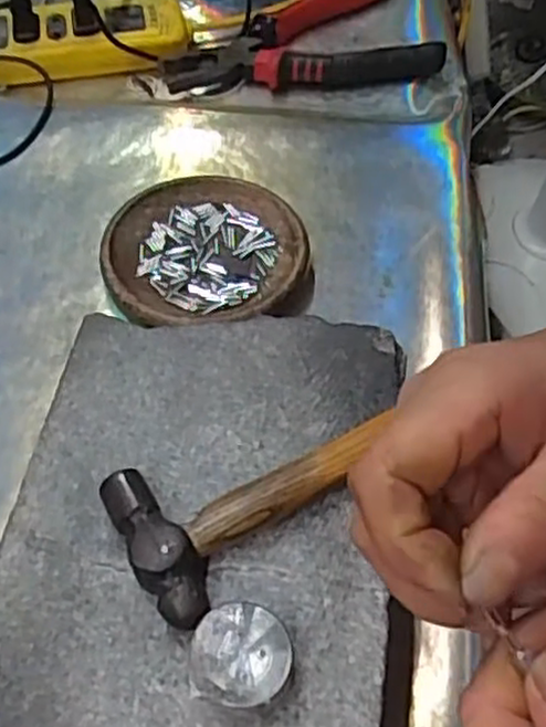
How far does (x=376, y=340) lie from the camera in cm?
37.3

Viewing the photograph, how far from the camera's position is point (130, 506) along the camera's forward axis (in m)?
0.306

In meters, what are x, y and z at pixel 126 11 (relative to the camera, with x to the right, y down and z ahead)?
(-0.106, -0.255, 0.573)

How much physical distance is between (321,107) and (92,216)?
0.598ft

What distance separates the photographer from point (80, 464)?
0.336 meters

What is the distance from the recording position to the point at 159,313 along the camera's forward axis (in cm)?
43.1

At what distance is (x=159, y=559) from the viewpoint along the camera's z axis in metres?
0.293

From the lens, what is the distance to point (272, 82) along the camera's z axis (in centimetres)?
56.3

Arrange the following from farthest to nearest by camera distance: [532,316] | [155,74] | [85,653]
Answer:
[532,316] → [155,74] → [85,653]

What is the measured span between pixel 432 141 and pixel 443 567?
36.9cm

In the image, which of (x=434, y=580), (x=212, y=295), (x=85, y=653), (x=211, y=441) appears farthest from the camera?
(x=212, y=295)

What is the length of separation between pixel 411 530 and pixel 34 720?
15.5 cm

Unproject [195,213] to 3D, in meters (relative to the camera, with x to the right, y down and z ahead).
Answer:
(-0.047, -0.089, 0.477)

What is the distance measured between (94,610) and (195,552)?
44 millimetres

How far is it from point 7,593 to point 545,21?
4.968 ft

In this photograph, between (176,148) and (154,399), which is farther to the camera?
(176,148)

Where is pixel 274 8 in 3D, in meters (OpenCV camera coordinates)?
(0.001, -0.262, 0.590)

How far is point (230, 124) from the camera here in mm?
538

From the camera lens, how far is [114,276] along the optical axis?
44.0cm

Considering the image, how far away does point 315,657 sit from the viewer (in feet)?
0.970

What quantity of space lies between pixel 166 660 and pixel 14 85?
1.410ft

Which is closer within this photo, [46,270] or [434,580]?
[434,580]
